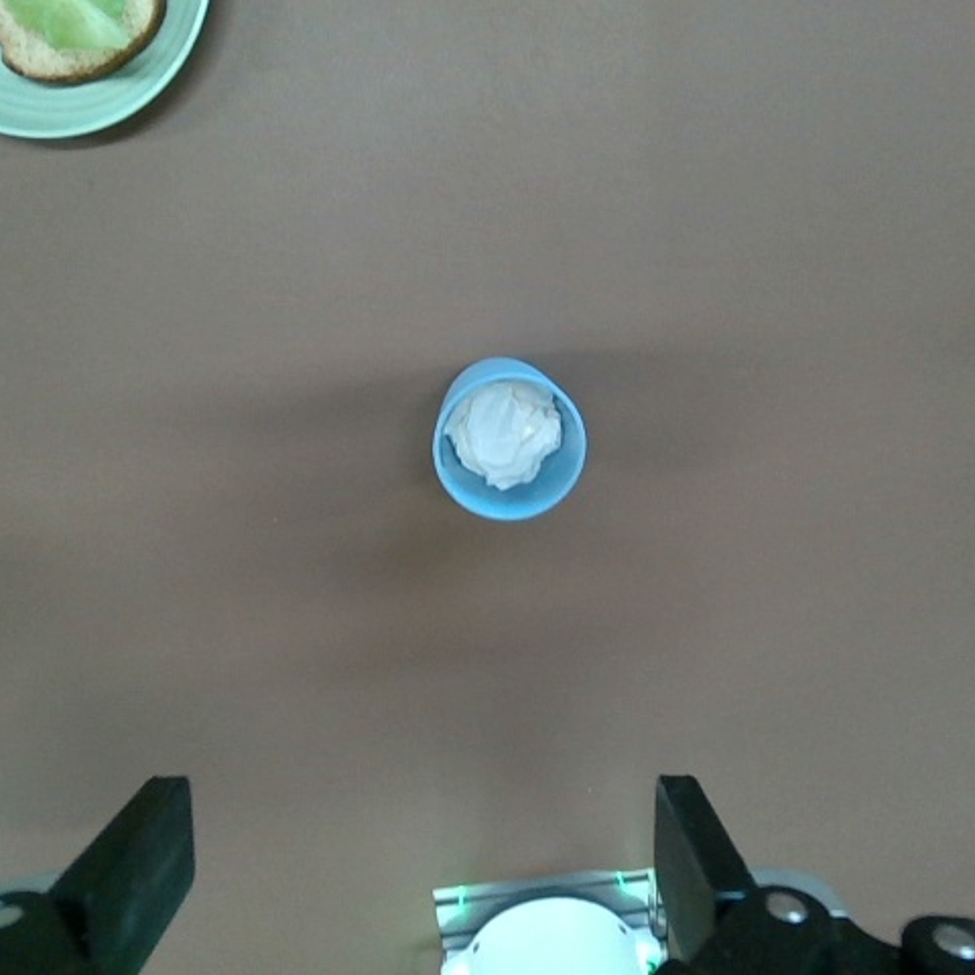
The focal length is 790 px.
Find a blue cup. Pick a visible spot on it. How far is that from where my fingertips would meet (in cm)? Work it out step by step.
Where the fingertips would meet: pixel (426, 793), depth: about 16.4 cm
Blue cup: pixel (521, 502), depth: about 43.9 cm
Forward = object depth - fingertip depth = 43.9 - 16.4 = 27.5 cm
Right of the fingertips: about 3.6 cm
Down from the fingertips: about -5.9 cm
Straight-line distance = sqrt(forward^2 + right^2 + down^2) = sqrt(27.5^2 + 3.6^2 + (-5.9)^2) = 28.4 cm
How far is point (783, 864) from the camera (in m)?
0.658
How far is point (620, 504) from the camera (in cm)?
53.2
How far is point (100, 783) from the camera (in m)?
0.590
